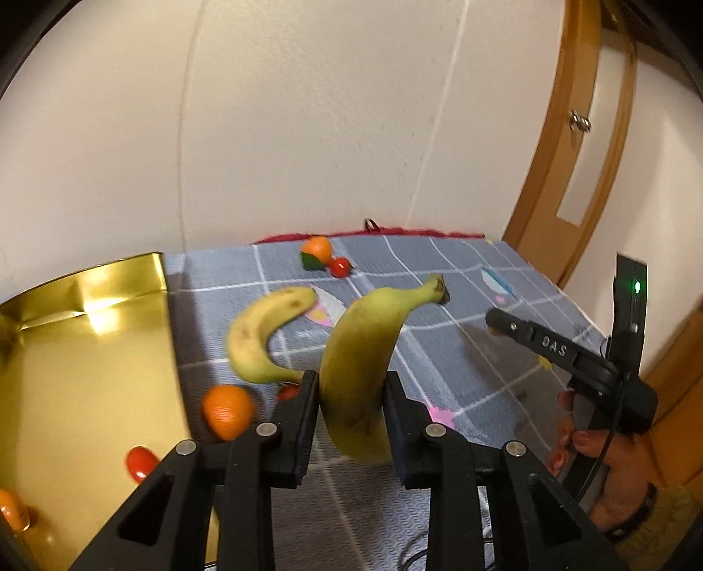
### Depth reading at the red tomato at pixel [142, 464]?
Approx. 10.9 centimeters.

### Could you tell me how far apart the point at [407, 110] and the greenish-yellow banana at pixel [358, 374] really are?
Approx. 43.6 centimeters.

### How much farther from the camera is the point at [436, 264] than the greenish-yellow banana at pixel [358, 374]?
Approx. 33.8 centimeters.

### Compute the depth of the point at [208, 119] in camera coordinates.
Approx. 25.3 centimeters.

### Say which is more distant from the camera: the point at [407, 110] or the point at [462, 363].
The point at [407, 110].

